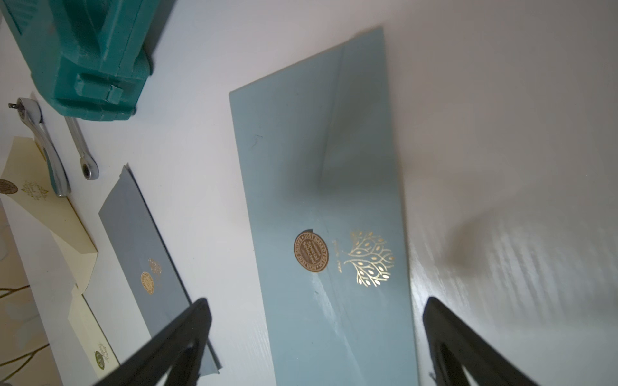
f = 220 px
If the image is cropped to the columns between its left edge and the round gold seal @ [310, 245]'s center, is the grey envelope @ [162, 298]'s center inside the crop?
yes
Where would you grab the grey envelope, its right or left side, to pull it in toward the middle of the image?
right
Suppose a depth-based mist overlay is applied to the picture. Which of the grey envelope or the round gold seal would be hidden less by the mist?
the round gold seal
